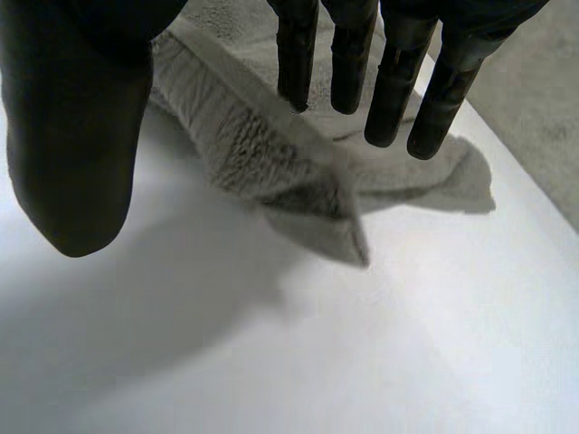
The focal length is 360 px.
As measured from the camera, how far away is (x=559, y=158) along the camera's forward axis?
0.592 meters

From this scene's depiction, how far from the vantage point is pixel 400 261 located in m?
0.246

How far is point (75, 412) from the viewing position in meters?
0.112

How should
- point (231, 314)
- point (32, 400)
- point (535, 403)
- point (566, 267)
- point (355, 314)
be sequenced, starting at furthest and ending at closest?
point (566, 267) > point (535, 403) > point (355, 314) > point (231, 314) > point (32, 400)

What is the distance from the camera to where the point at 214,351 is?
0.145 m

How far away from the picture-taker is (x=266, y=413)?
0.467ft

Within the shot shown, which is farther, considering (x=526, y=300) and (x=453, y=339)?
(x=526, y=300)

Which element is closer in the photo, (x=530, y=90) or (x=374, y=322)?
(x=374, y=322)

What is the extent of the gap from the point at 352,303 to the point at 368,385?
43 millimetres

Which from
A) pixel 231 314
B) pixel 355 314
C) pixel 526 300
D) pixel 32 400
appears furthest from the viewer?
pixel 526 300

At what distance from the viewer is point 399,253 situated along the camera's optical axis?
25.1cm

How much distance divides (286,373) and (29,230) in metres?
0.119

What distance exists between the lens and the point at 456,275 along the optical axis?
0.910 feet

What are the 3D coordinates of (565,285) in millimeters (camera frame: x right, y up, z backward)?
(324, -83, -408)

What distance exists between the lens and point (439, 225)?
302 mm

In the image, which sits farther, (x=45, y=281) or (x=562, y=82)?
(x=562, y=82)

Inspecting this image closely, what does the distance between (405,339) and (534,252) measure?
293mm

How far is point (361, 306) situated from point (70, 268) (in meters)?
0.146

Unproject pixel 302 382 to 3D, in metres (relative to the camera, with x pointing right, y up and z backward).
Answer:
(0.007, -0.075, -0.158)

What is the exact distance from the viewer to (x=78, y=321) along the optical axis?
12.6cm

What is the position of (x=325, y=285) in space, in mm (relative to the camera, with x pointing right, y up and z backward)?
(21, -39, -196)

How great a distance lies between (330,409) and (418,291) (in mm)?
113

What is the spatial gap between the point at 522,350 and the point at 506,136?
0.487 meters
